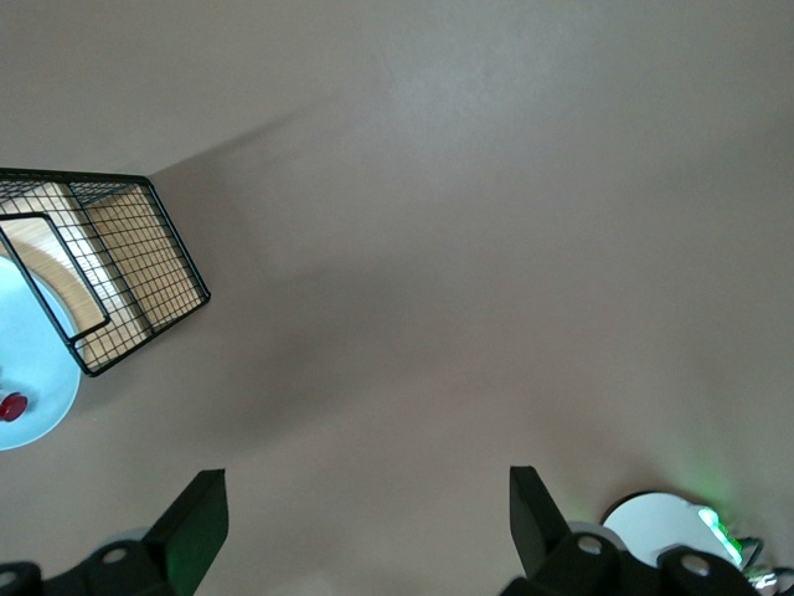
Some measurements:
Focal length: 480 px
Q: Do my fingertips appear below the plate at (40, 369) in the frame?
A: yes
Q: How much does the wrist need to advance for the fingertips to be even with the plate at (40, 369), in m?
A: 0.264
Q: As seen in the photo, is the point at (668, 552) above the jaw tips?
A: no
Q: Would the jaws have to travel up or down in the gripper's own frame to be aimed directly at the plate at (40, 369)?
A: down
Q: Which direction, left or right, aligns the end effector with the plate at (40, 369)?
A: left
